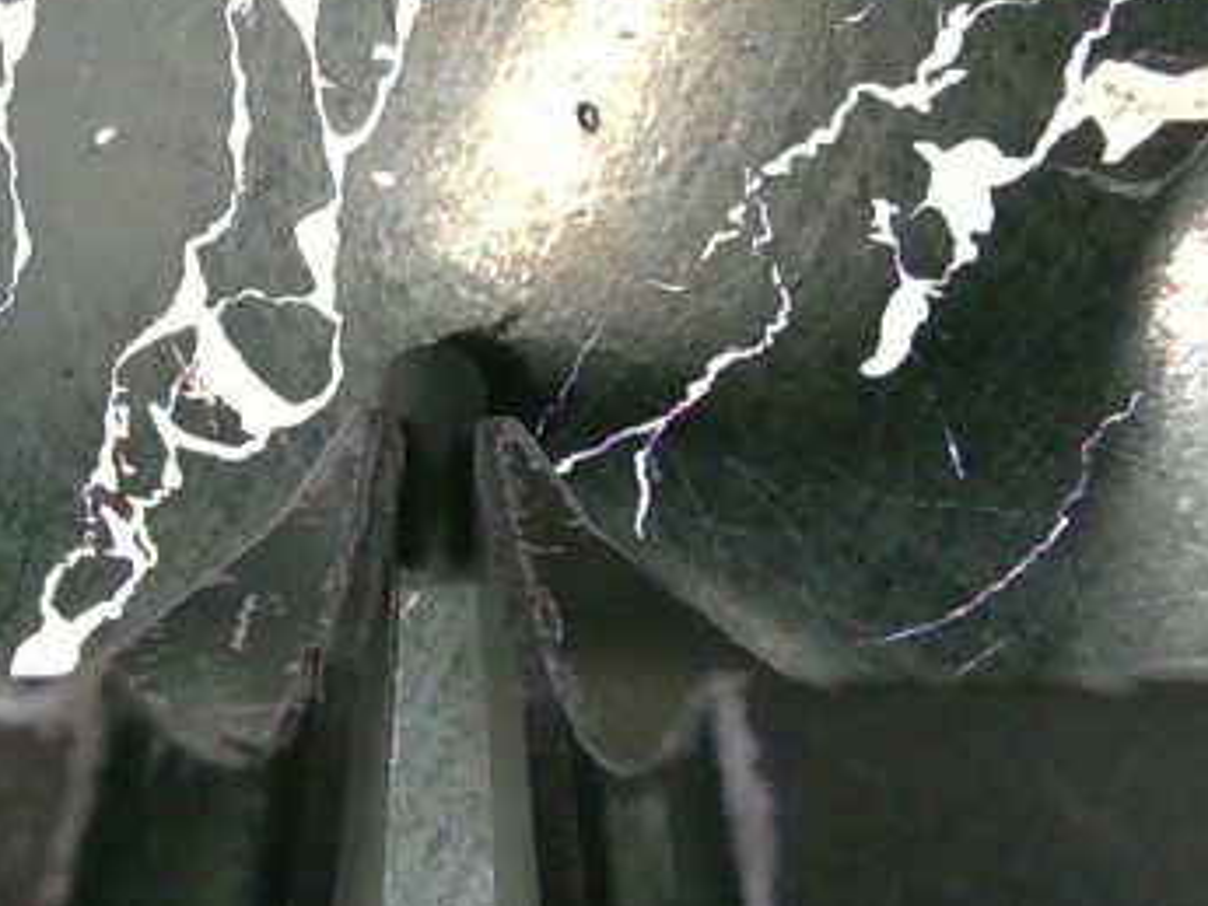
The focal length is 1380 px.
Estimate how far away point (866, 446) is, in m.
0.144
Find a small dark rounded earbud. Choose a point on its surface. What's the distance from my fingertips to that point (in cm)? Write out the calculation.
Where the fingertips would meet: pixel (435, 449), depth ≈ 14.9 cm
Small dark rounded earbud: pixel (439, 393), depth ≈ 15.5 cm
Ahead = object depth − fingertip depth = 15.5 − 14.9 = 0.6 cm
Right of the fingertips ≈ 0.0 cm
Down from the fingertips ≈ -0.5 cm
Total distance = √(ahead² + right² + down²) = √(0.6² + 0.0² + (-0.5)²) = 0.8 cm
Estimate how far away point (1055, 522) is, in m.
0.138
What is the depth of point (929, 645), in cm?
14.5
